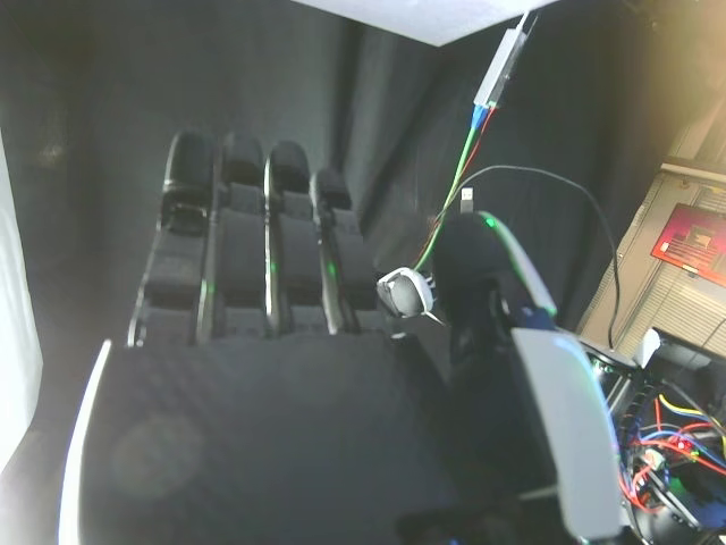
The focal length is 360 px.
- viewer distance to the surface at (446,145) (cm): 81.9
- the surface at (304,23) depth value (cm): 62.9
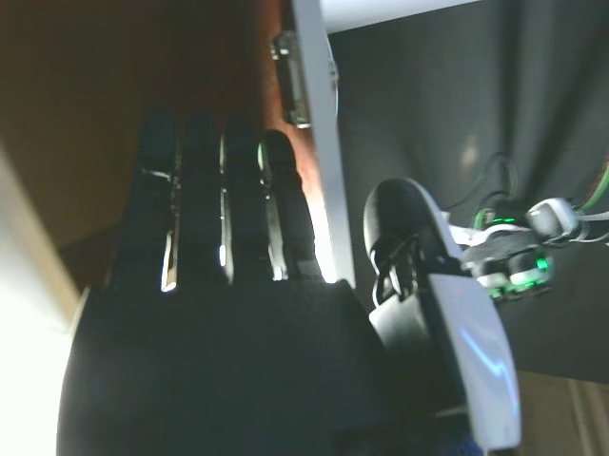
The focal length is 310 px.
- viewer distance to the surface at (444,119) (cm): 73.1
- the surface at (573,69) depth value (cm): 60.0
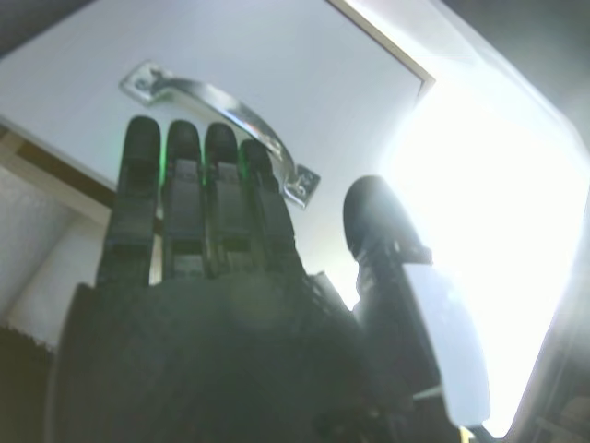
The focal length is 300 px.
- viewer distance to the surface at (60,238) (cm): 38.4
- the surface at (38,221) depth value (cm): 31.0
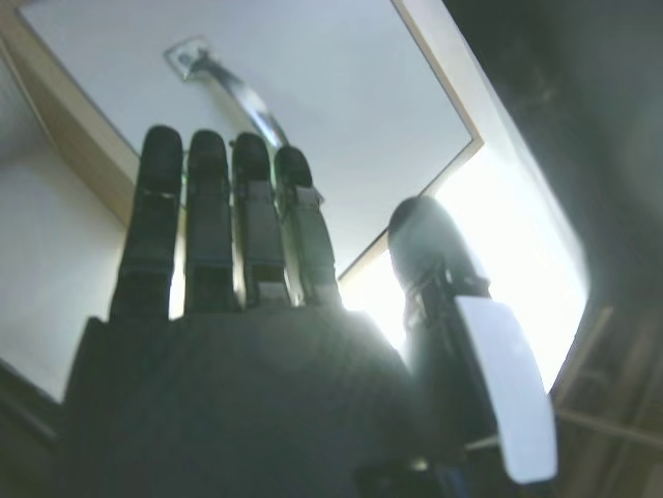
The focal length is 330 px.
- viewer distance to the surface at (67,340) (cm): 34.5
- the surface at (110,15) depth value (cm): 19.7
